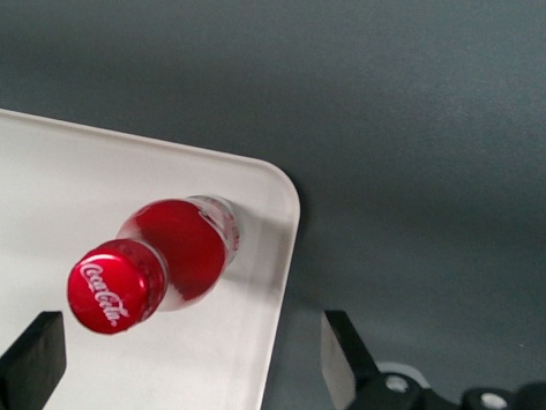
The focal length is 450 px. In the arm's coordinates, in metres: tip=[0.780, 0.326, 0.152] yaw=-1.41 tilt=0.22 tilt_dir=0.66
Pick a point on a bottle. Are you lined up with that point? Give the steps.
Bottle: pixel (155, 263)
Where the gripper would land: (205, 293)
Gap right in the image ≈ -0.010 m
Gap up in the image ≈ 0.021 m
Image right, in the arm's axes = (cos(yaw), sin(yaw)) = (cos(-1.41), sin(-1.41)) = (0.160, -0.987)
Image up, in the arm's axes = (-sin(yaw), cos(yaw)) = (0.987, 0.160)
Move = gap right · image right + gap up · image up = -0.010 · (0.160, -0.987) + 0.021 · (0.987, 0.160) = (0.019, 0.013) m
New position = tip + move = (0.780, 0.326) + (0.019, 0.013) = (0.799, 0.339) m
Distance to move = √(0.019² + 0.013²) = 0.023 m
Lined up (within 0.02 m)? 0.023 ≥ 0.02, so no
